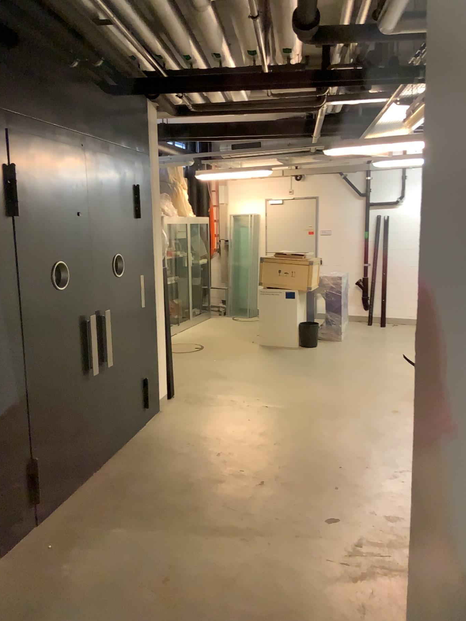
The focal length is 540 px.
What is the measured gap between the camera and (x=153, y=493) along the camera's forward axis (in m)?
3.82

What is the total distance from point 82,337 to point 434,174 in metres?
3.45

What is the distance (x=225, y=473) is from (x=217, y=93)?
2.70m

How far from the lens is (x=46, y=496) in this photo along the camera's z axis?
139 inches

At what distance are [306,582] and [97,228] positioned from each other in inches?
110

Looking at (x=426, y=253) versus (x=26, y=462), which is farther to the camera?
(x=26, y=462)

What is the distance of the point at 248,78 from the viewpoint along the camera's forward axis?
11.4 ft

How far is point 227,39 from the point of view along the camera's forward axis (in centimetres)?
337

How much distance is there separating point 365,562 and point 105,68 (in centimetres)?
279

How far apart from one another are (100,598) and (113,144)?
7.32ft

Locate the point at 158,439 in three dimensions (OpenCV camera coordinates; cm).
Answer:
(-65, 113, 476)

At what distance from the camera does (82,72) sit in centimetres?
224

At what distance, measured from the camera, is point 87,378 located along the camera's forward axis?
13.2ft

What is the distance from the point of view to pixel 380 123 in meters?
2.18

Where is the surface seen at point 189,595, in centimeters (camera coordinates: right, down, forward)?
(-22, 145, 279)

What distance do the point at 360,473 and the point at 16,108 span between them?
10.7 feet

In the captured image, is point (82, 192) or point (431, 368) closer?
point (431, 368)

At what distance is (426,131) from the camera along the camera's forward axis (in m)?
0.85

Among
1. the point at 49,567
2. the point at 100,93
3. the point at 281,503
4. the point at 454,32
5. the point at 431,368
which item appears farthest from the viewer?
the point at 281,503

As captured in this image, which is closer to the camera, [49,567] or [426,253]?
[426,253]

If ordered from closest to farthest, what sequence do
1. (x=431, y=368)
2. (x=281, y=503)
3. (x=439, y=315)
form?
(x=439, y=315), (x=431, y=368), (x=281, y=503)

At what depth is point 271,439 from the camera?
470cm

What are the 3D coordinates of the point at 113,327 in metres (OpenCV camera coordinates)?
(-1.00, 0.14, 4.53)
